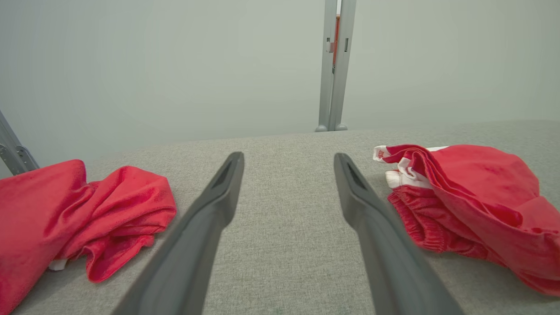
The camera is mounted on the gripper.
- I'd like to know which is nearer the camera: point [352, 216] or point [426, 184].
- Point [352, 216].
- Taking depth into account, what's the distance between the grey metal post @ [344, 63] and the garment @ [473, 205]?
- 55.7 cm.
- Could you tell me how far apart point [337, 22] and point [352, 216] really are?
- 62.3 cm.
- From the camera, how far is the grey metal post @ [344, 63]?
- 62.1 cm.
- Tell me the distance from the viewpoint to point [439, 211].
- 18.9 cm.
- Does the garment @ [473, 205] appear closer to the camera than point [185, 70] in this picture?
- Yes.
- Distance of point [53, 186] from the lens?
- 20.2 cm.
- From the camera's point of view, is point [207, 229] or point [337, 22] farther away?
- Point [337, 22].
